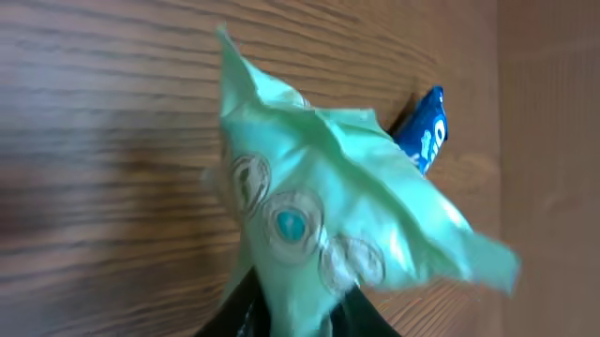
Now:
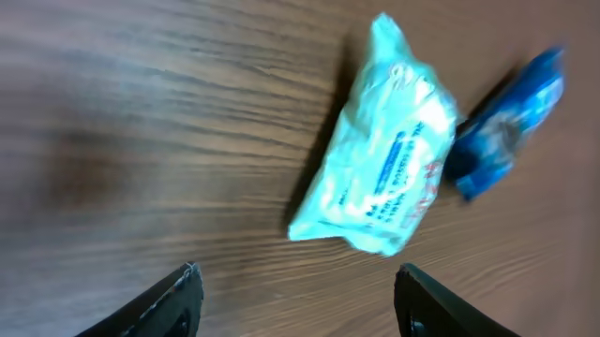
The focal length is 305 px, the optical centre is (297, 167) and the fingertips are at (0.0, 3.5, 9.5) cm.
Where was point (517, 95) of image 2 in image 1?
[409, 136]
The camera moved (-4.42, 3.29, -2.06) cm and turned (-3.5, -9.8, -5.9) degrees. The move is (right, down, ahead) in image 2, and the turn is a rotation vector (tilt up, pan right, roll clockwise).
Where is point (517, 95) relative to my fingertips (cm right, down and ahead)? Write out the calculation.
Match in image 1: (409, 136)
Lens distortion: small
Corrected for the turn = (409, 136) rotated by (3.5, 9.8, 5.9) degrees = (478, 129)
Parallax in x = 478 - 517 = -39 px
Pixels from centre = 478 - 297 = 181 px
Depth = (focal length * move right - pixels from centre * move ahead) / parallax = (305 * (-4.42) - 181 * (-2.06)) / (-39) = (-1348.1 - (-372.86)) / (-39) = -975.24 / (-39) = 25.0 cm
Right of the camera ~ 18.2 cm
Down from the camera ~ -6.0 cm
From the fingertips = (right, down, depth) - fingertips = (18.2, -6.0, 25.0) - (0.0, 3.5, 9.5) = (18.2, -9.5, 15.5) cm
Between the fingers? no
